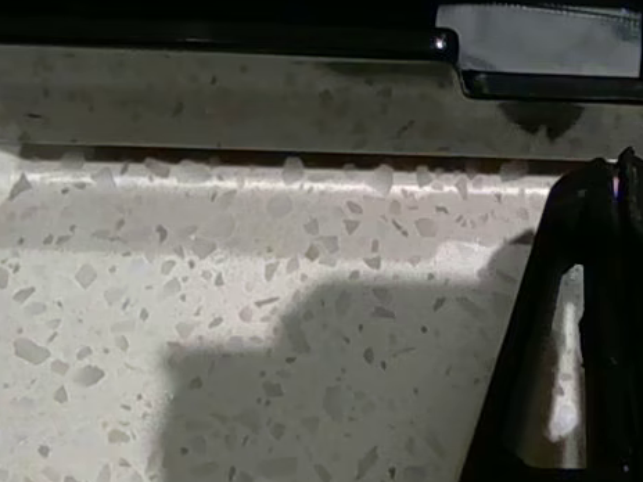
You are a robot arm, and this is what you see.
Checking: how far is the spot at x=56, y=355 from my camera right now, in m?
I'd say 0.182 m.
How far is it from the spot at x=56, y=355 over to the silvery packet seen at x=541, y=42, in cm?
That's roughly 10.6 cm.
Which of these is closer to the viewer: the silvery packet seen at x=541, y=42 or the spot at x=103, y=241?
The silvery packet seen at x=541, y=42.
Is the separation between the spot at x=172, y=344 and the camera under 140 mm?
no
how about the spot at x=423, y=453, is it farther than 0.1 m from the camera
yes
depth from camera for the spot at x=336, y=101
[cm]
Estimated at 14.5 cm.
